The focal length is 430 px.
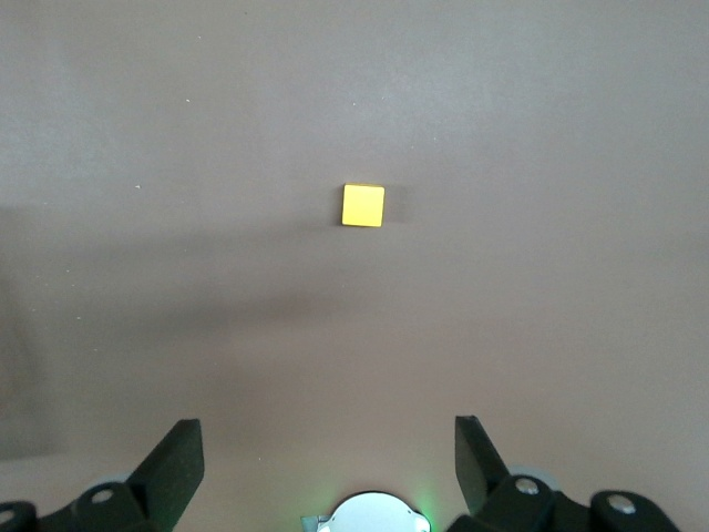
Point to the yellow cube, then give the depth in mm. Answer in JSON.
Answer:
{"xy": [362, 206], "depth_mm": 536}

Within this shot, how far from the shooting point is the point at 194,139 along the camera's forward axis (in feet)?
1.818

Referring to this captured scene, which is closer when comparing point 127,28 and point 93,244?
point 127,28

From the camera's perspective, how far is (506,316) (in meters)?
0.623

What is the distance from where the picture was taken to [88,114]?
0.544 meters

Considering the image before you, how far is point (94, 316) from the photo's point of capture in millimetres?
615

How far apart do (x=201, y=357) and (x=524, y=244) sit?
1.623ft

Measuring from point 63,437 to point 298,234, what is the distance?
19.63 inches

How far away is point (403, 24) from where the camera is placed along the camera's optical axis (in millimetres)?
522

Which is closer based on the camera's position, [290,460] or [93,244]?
[93,244]

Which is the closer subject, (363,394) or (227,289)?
(227,289)

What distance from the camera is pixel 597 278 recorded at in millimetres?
610

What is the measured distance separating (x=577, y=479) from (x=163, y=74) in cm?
86.3

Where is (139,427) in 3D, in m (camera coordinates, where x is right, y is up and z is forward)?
(-0.341, -0.249, 0.664)

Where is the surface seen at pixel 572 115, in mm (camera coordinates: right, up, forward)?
(279, 197, 552)

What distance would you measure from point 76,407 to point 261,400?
286 mm

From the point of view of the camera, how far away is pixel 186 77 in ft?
1.754

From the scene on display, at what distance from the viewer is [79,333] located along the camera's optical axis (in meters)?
0.622
